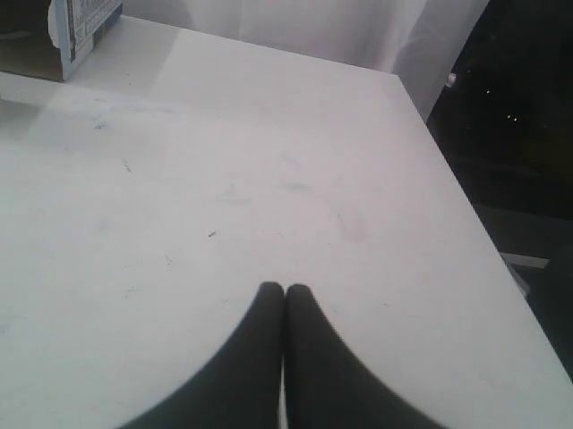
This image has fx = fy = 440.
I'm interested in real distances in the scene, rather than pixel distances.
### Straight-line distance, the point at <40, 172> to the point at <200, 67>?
Roughly 1.0ft.

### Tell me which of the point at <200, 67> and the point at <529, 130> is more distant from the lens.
The point at <529, 130> is deeper.

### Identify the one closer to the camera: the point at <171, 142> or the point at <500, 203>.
The point at <171, 142>, it seems.

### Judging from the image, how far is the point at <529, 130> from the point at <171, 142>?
Approximately 6.2ft.

